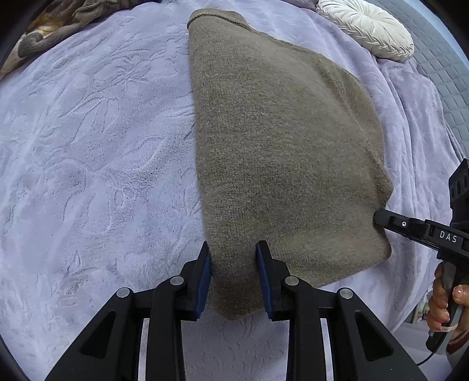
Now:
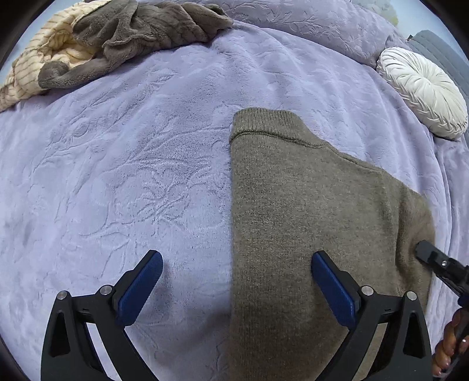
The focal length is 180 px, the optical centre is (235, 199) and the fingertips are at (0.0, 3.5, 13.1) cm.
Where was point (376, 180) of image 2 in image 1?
[313, 56]
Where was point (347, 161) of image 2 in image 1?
[283, 43]
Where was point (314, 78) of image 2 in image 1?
[248, 11]
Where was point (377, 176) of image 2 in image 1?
[313, 54]
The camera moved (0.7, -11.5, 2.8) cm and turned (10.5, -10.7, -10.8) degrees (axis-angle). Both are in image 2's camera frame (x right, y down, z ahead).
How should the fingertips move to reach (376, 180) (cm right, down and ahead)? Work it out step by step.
Match in image 1: (313, 56)
Lens distortion: too large to triangulate
Depth by eye ≈ 14.3 cm
Right of the camera ≈ 14.5 cm
Down from the camera ≈ -1.9 cm
From the fingertips = (right, down, depth) − fingertips = (14.5, -1.9, 14.3) − (0.0, 3.5, 13.1) = (14.5, -5.4, 1.2) cm
Between the fingers? no
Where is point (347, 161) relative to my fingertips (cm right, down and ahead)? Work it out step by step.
Match in image 1: (283, 43)
Lens distortion: too large to triangulate
Depth by eye ≈ 14.5 cm
Right of the camera ≈ 10.6 cm
Down from the camera ≈ -3.6 cm
From the fingertips = (right, down, depth) − fingertips = (10.6, -3.6, 14.5) − (0.0, 3.5, 13.1) = (10.6, -7.1, 1.4) cm
Between the fingers? no
